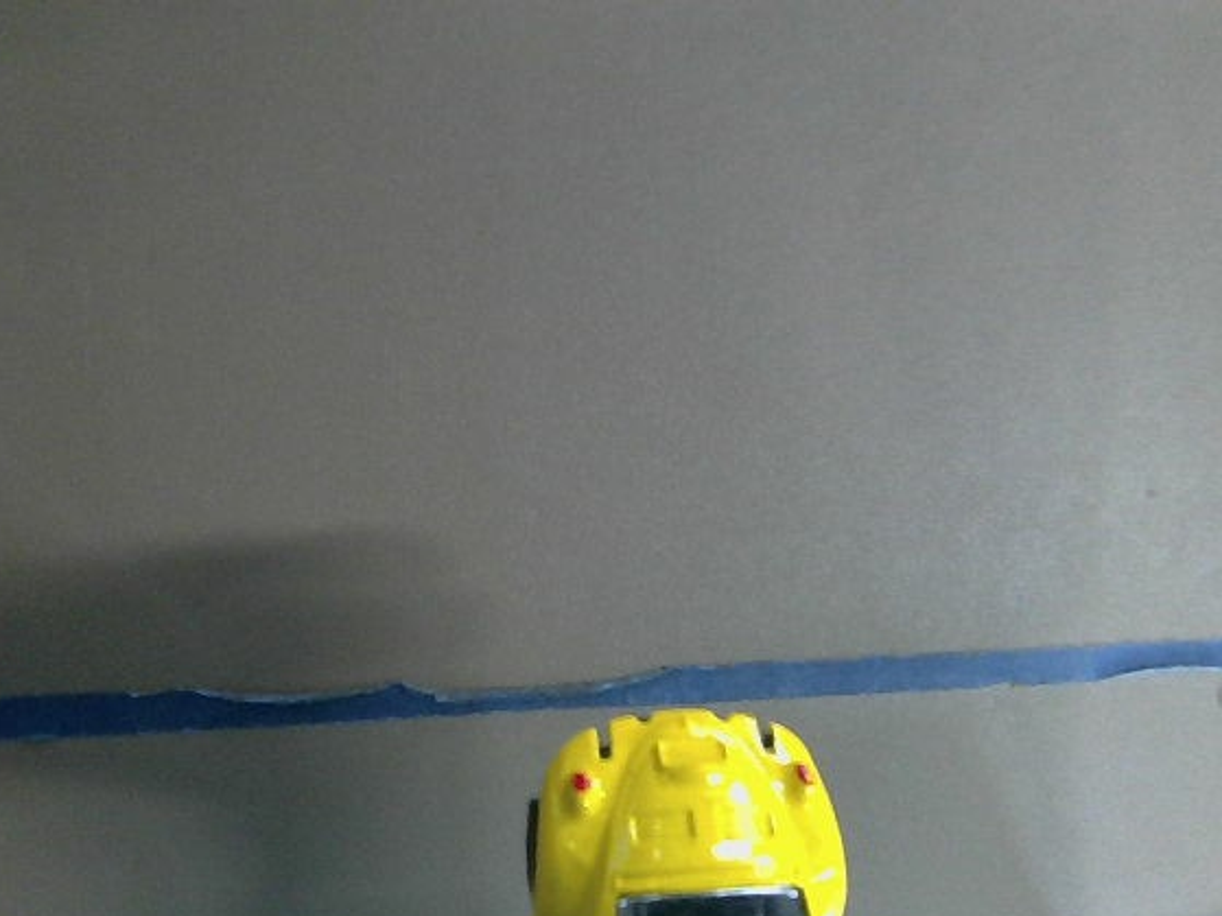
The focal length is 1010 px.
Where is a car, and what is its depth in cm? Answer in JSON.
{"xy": [685, 840], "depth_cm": 13.0}
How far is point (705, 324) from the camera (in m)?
0.23
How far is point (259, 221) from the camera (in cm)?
21.5
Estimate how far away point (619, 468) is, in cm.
23.6
